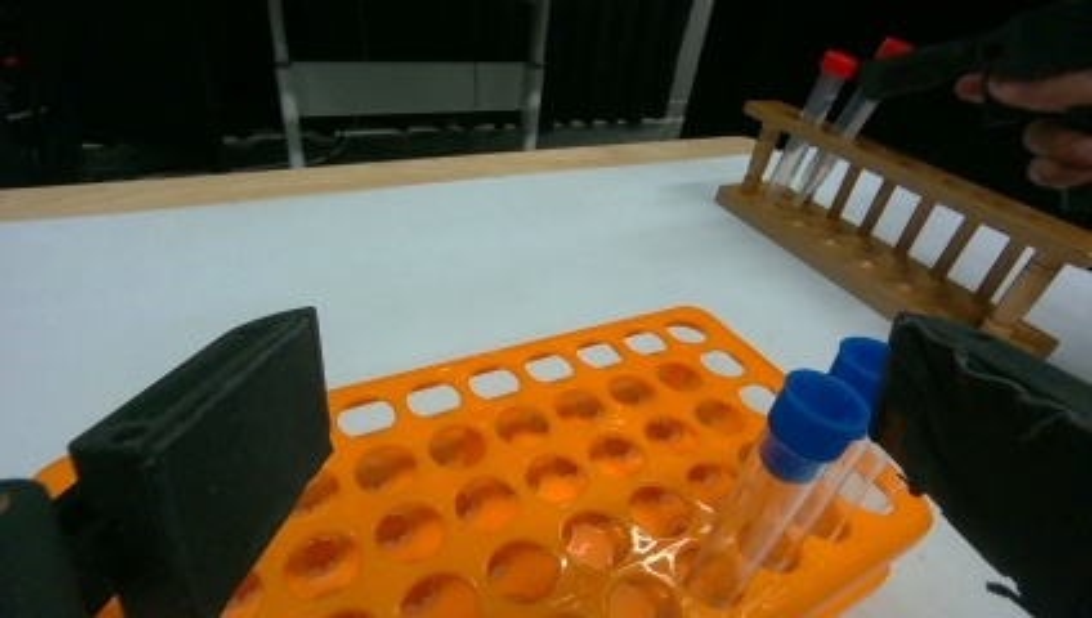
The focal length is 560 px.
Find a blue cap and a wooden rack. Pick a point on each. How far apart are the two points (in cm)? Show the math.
Blue cap: pixel (817, 421), depth: about 10.3 cm
Wooden rack: pixel (900, 284), depth: about 37.1 cm
Difference across the image: about 19.0 cm
Depth difference = 37.1 - 10.3 = 26.8 cm
Straight-line distance = sqrt(difference across the image^2 + depth difference^2) = sqrt(19.0^2 + 26.8^2) = 32.9 cm
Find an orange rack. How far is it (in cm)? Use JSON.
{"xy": [516, 487], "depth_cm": 16.4}
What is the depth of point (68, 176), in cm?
154.5
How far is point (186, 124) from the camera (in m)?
1.50
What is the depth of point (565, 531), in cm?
15.6
